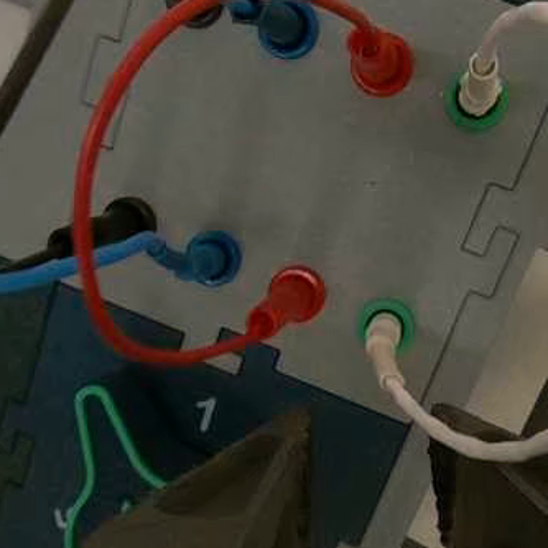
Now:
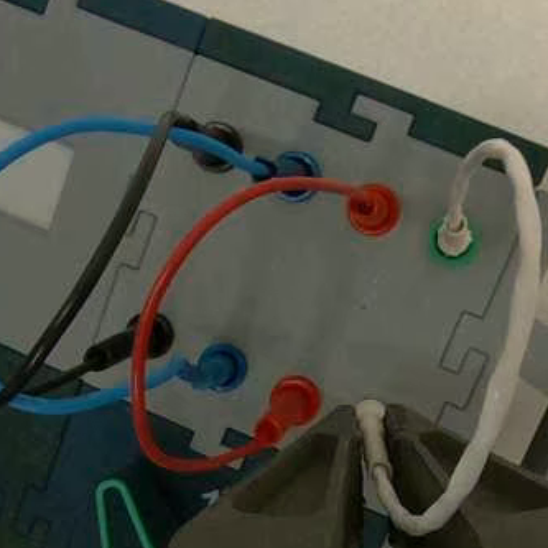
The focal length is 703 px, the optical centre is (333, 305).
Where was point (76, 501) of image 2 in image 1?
[59, 412]
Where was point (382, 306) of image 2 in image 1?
[394, 181]
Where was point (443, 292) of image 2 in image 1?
[465, 161]
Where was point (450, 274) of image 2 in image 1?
[473, 138]
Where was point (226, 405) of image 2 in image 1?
[218, 301]
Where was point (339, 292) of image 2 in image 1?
[344, 165]
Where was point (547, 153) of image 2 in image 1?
out of view
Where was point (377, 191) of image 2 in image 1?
[385, 40]
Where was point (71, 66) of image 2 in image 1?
out of view
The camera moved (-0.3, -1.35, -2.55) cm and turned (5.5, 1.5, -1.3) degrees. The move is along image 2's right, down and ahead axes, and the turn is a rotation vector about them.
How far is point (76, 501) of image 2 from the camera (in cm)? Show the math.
Same point in image 1: (59, 412)
Lens distortion: small
Corrected for the turn = (59, 412) rotated by (-5.5, -1.5, 1.3) degrees = (29, 477)
Parallax in x = 29 - 76 = -47 px
Pixels from centre = 29 - 333 = -304 px
Depth = (focal length · move right - pixels from centre · move ahead) / parallax = (703 · (-0.3) - (-304) · (-2.55)) / (-47) = (-210.9 - 775.2) / (-47) = -986.1 / (-47) = 21.0 cm
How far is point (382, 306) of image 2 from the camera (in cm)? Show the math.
Same point in image 1: (394, 181)
Lens distortion: small
Corrected for the turn = (394, 181) rotated by (-5.5, -1.5, 1.3) degrees = (377, 251)
Parallax in y = 251 - 306 = -55 px
Pixels from centre = 251 - 305 = -54 px
Depth = (focal length · move down - pixels from centre · move ahead) / parallax = (703 · (-1.35) - (-54) · (-2.55)) / (-55) = (-949.05 - 137.7) / (-55) = -1086.75 / (-55) = 19.8 cm
